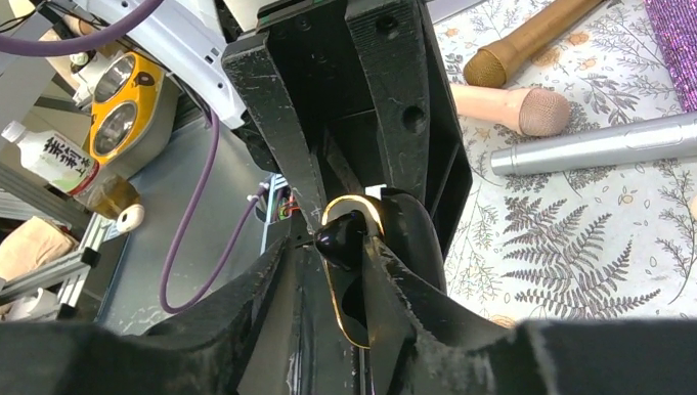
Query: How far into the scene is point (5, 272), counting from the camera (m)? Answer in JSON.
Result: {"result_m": 1.193}
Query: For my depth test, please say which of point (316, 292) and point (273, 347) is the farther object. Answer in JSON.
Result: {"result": "point (316, 292)"}
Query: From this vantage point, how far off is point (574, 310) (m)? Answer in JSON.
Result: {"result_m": 0.348}
